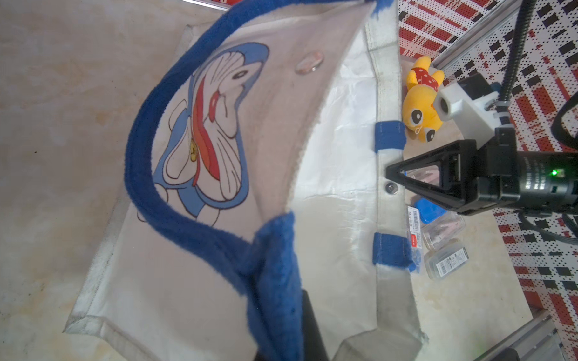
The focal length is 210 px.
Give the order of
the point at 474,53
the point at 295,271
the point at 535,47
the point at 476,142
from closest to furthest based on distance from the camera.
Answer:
the point at 295,271 → the point at 476,142 → the point at 535,47 → the point at 474,53

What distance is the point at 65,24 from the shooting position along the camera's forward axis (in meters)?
0.321

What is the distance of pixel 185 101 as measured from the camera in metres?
0.163

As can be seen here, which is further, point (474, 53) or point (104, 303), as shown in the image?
point (474, 53)

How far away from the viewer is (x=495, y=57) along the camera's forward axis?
62.9 cm

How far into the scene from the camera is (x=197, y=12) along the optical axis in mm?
425

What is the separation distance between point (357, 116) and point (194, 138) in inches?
7.42

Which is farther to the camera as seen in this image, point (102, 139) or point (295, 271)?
point (102, 139)

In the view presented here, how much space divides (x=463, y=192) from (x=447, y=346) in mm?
372

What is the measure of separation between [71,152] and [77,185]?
42mm

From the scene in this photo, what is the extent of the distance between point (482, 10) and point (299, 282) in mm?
905

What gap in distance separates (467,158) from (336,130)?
139mm

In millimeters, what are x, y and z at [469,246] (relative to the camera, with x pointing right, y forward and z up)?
(440, 521, -152)

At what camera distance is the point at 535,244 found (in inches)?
22.72

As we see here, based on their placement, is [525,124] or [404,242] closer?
[404,242]

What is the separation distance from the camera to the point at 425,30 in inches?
25.32

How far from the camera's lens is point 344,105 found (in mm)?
251

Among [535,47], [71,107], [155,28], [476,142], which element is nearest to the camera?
[476,142]

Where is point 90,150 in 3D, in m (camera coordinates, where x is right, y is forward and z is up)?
(-0.265, 0.284, 0.038)

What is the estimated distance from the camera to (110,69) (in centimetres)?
32.5

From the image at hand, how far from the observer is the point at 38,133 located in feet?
0.880

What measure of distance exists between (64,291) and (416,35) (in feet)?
3.033

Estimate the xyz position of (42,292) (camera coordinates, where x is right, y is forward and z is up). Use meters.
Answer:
(-0.268, 0.230, -0.114)
